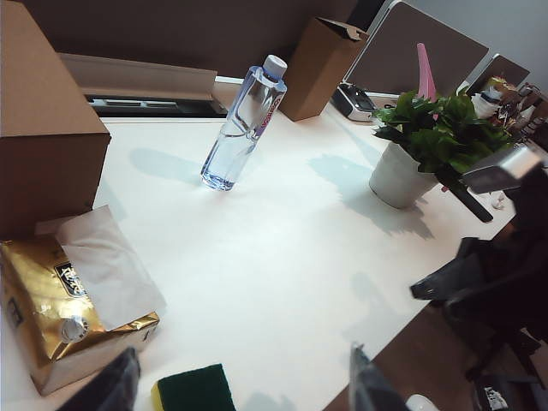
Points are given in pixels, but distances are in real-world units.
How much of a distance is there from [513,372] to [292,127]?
172.0cm

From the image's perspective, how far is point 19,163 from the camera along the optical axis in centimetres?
32.0

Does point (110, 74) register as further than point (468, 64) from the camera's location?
No

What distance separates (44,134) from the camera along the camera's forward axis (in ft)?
1.041

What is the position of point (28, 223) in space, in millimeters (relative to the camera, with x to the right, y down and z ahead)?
(-241, 17, 373)

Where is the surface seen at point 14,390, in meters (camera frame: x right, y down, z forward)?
(-0.228, 0.158, 0.330)

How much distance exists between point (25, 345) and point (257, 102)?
1.316 ft

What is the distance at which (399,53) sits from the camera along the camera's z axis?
147.5 cm

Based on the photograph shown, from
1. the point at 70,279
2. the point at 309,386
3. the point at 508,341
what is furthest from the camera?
the point at 508,341

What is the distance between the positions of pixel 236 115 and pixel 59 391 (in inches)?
16.06

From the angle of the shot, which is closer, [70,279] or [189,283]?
[70,279]

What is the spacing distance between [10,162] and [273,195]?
0.465 m

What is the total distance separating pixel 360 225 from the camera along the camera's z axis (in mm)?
803

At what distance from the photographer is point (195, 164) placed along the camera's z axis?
686mm

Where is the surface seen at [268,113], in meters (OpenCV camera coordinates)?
(-0.019, -0.140, 0.584)

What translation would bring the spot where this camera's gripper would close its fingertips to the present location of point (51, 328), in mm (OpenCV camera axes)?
(-183, 64, 232)

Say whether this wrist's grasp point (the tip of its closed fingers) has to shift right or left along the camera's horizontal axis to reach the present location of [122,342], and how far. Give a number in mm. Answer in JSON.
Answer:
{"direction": "left", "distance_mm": 139}

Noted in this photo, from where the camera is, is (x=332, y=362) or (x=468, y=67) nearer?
(x=332, y=362)

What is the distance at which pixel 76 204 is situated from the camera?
0.394 metres

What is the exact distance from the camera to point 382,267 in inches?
28.63

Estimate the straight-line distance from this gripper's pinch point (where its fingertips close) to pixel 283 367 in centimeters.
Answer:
40.9

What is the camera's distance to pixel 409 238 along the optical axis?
867 millimetres

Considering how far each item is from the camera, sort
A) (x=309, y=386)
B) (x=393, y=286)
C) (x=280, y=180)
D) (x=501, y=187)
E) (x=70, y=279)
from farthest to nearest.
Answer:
(x=280, y=180) > (x=393, y=286) > (x=309, y=386) > (x=70, y=279) > (x=501, y=187)

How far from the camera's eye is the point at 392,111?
0.871 m

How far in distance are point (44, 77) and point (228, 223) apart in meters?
0.320

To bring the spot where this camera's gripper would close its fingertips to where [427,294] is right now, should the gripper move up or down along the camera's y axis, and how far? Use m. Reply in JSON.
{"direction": "down", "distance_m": 0.040}

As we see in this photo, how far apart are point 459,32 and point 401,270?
54.46 inches
